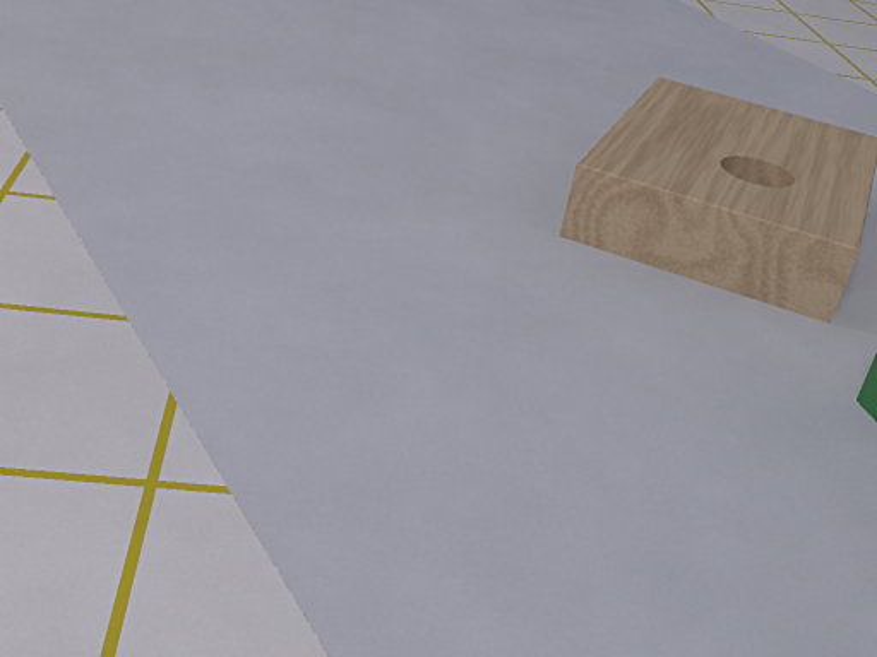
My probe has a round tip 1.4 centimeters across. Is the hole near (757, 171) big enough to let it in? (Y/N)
Y.

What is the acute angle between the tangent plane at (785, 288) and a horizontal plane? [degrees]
Approx. 90 deg.

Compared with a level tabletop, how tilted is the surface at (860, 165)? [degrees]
Approx. 0 deg.

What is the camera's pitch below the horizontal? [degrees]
Approx. 31 deg.

